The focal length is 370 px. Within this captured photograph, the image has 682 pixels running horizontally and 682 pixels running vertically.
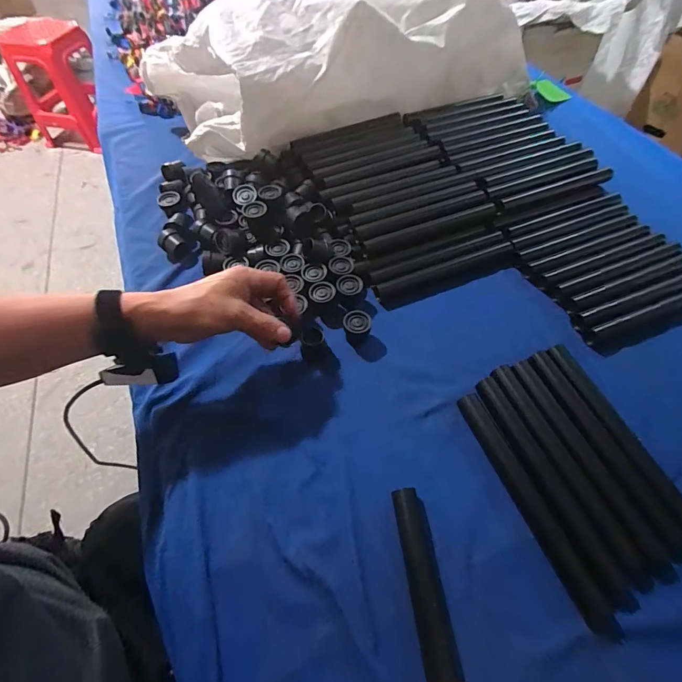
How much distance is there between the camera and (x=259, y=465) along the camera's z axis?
1.321 feet

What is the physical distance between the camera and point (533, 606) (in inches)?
12.94

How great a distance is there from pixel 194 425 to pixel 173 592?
0.161 m

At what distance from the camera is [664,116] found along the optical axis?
1.422m

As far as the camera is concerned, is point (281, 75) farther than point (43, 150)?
No

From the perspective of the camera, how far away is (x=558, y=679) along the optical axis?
0.298m

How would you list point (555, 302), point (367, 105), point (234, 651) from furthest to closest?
point (367, 105)
point (555, 302)
point (234, 651)

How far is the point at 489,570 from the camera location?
1.132 feet

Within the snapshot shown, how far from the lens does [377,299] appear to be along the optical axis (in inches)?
20.79

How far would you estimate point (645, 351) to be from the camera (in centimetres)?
47.5

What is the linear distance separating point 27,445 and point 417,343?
4.465 feet

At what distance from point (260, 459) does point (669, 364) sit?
0.520 meters

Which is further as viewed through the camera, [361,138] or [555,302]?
[361,138]

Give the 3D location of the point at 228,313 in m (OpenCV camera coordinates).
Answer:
(-0.110, -0.027, 0.366)

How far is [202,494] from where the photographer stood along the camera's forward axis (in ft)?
1.264

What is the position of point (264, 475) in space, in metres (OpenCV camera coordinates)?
(-0.082, 0.145, 0.397)

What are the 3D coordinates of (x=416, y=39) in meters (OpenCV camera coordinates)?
(0.134, -0.534, 0.669)

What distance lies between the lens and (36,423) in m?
1.234

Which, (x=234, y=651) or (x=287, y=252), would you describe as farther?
(x=287, y=252)

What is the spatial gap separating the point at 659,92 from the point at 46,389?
2.454 m

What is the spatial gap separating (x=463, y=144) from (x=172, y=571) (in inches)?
30.09

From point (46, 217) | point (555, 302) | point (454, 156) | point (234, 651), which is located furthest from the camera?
point (46, 217)

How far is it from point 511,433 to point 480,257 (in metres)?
0.278
